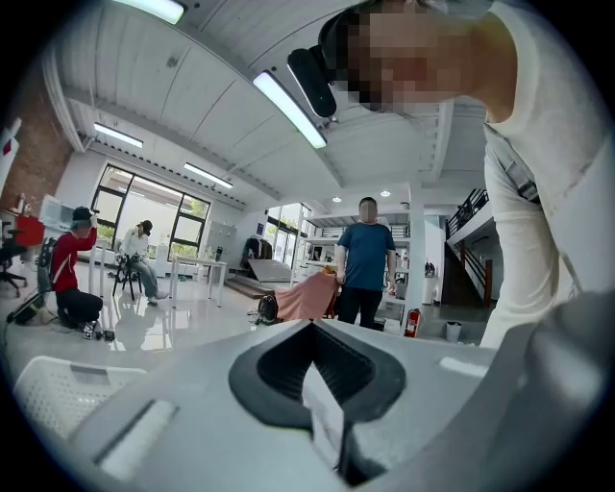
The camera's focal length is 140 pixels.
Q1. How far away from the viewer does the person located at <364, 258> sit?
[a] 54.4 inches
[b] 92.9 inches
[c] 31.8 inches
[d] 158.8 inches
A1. a

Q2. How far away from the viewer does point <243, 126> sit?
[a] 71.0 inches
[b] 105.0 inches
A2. a

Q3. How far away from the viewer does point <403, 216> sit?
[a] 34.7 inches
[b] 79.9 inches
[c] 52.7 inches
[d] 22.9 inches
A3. b

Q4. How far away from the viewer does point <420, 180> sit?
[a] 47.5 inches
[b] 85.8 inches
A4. b

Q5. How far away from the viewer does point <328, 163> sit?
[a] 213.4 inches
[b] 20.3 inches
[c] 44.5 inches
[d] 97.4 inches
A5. d

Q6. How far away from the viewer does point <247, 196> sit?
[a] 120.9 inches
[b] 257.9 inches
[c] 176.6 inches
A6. c

